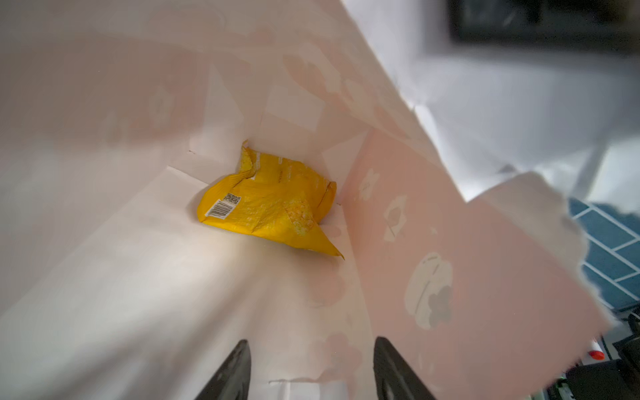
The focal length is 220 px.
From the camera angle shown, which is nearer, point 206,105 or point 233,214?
point 233,214

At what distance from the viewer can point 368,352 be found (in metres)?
0.20

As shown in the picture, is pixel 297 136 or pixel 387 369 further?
pixel 297 136

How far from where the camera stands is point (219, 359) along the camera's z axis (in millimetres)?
157

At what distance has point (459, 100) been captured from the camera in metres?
0.05

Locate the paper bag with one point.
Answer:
(467, 259)

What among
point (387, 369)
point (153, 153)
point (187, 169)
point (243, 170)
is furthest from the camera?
point (243, 170)

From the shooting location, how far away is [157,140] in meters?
0.23

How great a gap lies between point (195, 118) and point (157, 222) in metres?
0.13

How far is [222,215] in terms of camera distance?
0.736ft

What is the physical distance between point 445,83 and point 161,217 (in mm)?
230

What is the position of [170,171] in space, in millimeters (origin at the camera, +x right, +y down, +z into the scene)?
(-153, -48, 243)

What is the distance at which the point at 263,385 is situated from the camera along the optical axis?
0.16 metres

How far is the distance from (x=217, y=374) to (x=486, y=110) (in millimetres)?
103

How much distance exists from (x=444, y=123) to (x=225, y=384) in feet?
0.30

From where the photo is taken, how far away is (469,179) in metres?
0.06

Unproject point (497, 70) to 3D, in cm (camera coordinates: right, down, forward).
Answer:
(3.9, -2.9, 4.7)

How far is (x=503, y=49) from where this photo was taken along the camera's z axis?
45 millimetres
